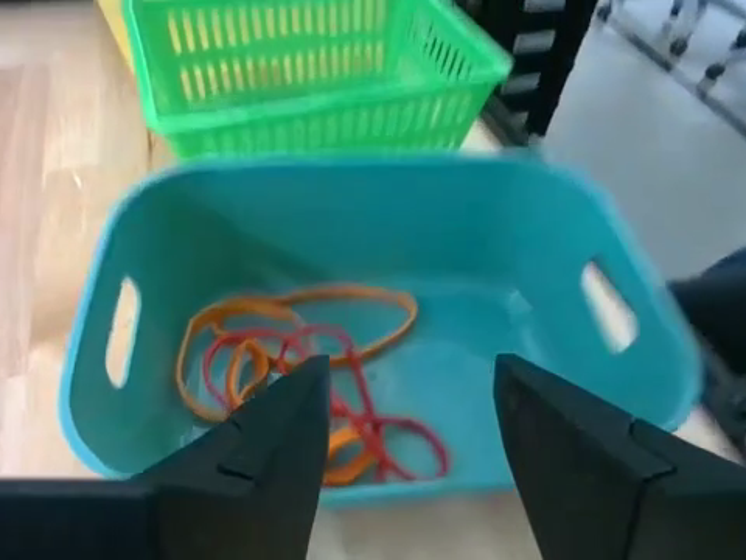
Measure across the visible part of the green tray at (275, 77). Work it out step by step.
True size ≈ 14.9 cm
Edge pixels: (137, 79), (504, 79)
Size in the image = 504 - 137 = 367 px
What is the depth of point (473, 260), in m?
0.193
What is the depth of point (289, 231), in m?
0.179
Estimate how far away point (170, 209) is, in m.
0.161
